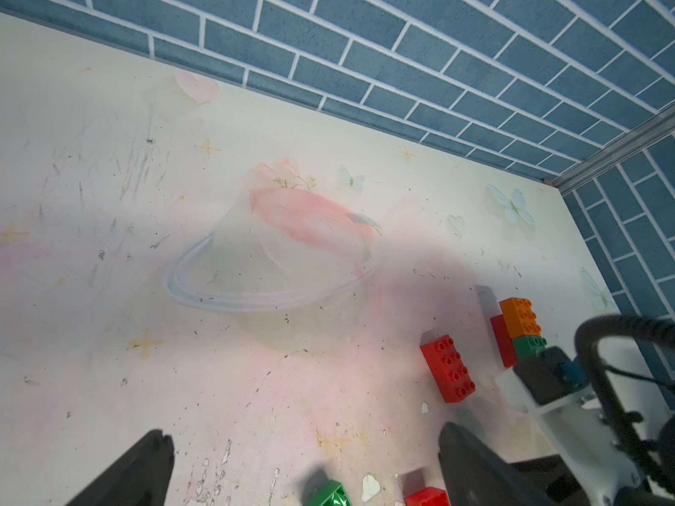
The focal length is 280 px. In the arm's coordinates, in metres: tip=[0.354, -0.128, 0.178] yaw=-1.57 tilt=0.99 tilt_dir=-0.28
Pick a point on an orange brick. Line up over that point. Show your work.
Orange brick: pixel (521, 318)
Going straight down, the gripper lands at: (226, 427)
Gap right in the image: about 0.351 m
Gap up in the image: about 0.112 m
Image right, in the arm's axes = (cos(yaw), sin(yaw)) = (cos(-1.57), sin(-1.57)) = (0.001, -1.000)
Image up, in the arm's axes = (-sin(yaw), cos(yaw)) = (1.000, 0.001)
Move = gap right * image right + gap up * image up = 0.351 * (0.001, -1.000) + 0.112 * (1.000, 0.001) = (0.112, -0.351) m
New position = tip + move = (0.354, -0.128) + (0.112, -0.351) = (0.466, -0.479) m
Length of the move = sqrt(0.112^2 + (-0.351)^2) = 0.368 m
Lined up already (within 0.02 m)? 0.368 >= 0.02, so no
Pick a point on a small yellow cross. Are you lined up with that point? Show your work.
Small yellow cross: pixel (9, 234)
Going straight down, the gripper lands at: (226, 427)
Gap right in the image: about -0.187 m
Gap up in the image: about 0.131 m
Image right, in the arm's axes = (cos(yaw), sin(yaw)) = (cos(-1.57), sin(-1.57)) = (0.001, -1.000)
Image up, in the arm's axes = (-sin(yaw), cos(yaw)) = (1.000, 0.001)
Move = gap right * image right + gap up * image up = -0.187 * (0.001, -1.000) + 0.131 * (1.000, 0.001) = (0.131, 0.187) m
New position = tip + move = (0.354, -0.128) + (0.131, 0.187) = (0.485, 0.059) m
Length of the move = sqrt(0.131^2 + 0.187^2) = 0.228 m
Lined up (within 0.02 m)? 0.228 >= 0.02, so no
